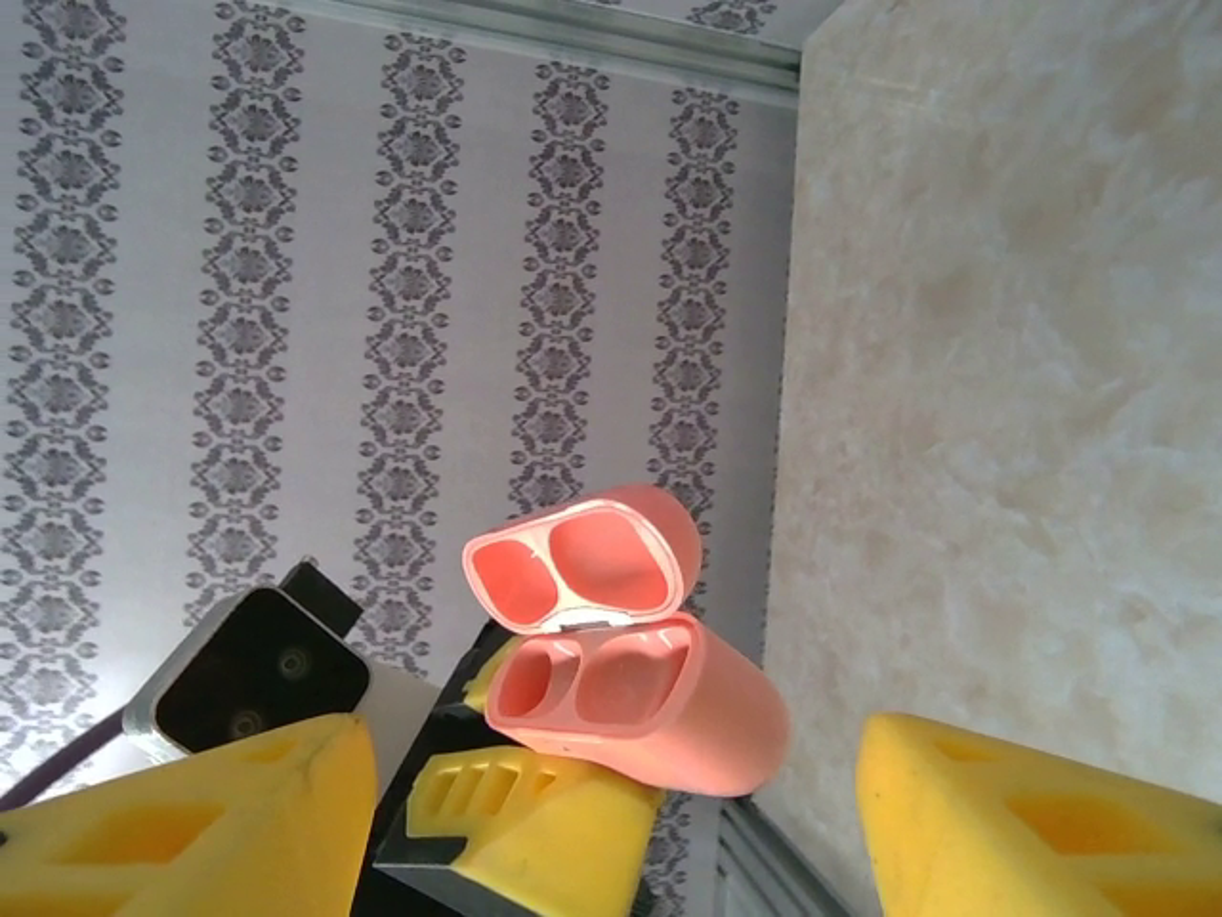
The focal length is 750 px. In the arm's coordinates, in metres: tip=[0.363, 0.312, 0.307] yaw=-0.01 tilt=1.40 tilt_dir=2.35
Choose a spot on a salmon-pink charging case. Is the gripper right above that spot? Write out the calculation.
Salmon-pink charging case: at (631, 698)
Going straight down, the gripper lands: right of the picture
Error right in the picture ≈ -0.027 m
Error up in the picture ≈ 0.007 m
Picture right, in the arm's axes = (cos(yaw), sin(yaw)) = (cos(-0.01), sin(-0.01)) = (1.000, -0.010)
Picture up, in the arm's axes = (-sin(yaw), cos(yaw)) = (0.010, 1.000)
Move = error right * picture right + error up * picture up = -0.027 * (1.000, -0.010) + 0.007 * (0.010, 1.000) = (-0.027, 0.007) m
New position = tip + move = (0.363, 0.312) + (-0.027, 0.007) = (0.336, 0.319) m
Length of the move = sqrt((-0.027)^2 + 0.007^2) = 0.028 m
Lined up (within 0.02 m)? 0.028 >= 0.02, so no
